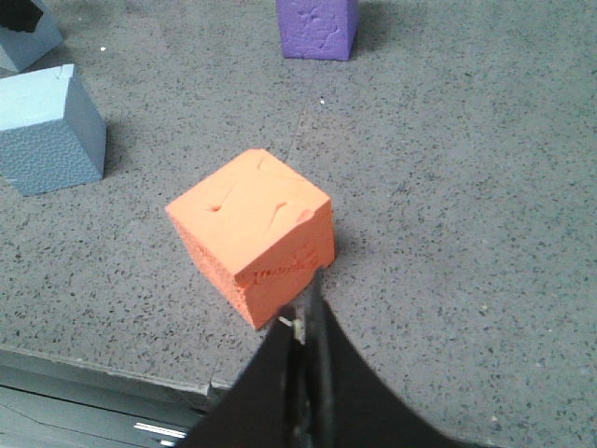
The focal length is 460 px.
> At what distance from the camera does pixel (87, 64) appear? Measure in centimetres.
Roughly 43.9 centimetres from the viewpoint.
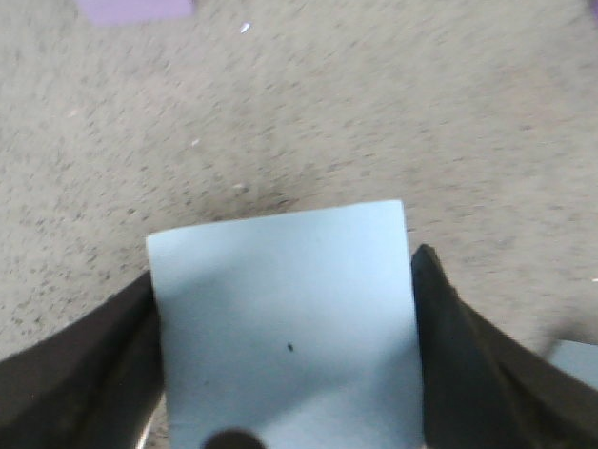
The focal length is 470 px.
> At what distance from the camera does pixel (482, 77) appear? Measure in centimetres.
Roughly 27.9 centimetres from the viewpoint.
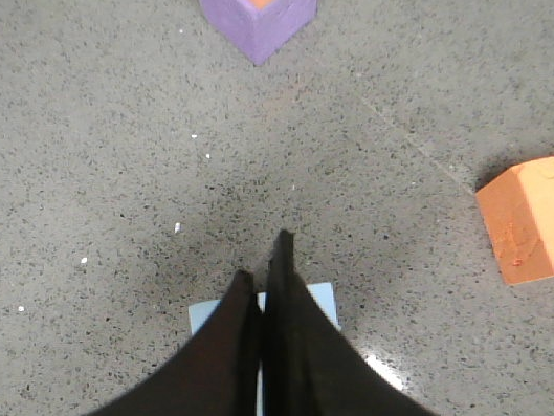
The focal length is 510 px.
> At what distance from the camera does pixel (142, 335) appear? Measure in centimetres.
Roughly 32.1 centimetres from the viewpoint.
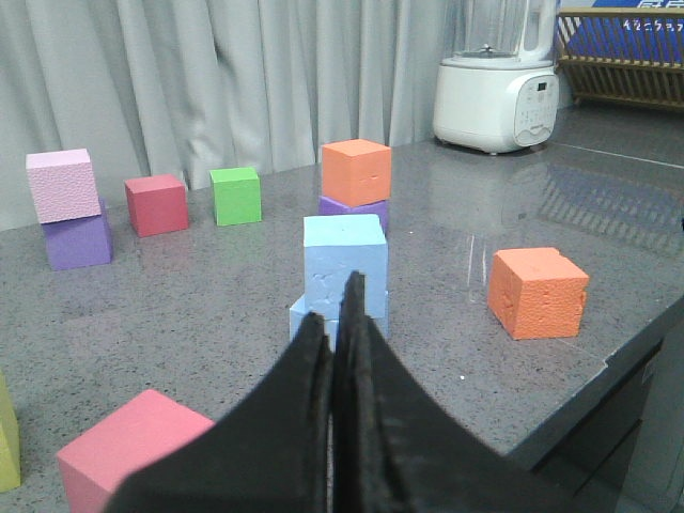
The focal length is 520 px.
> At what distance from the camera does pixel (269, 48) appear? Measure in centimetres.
Roughly 85.4 centimetres from the viewpoint.
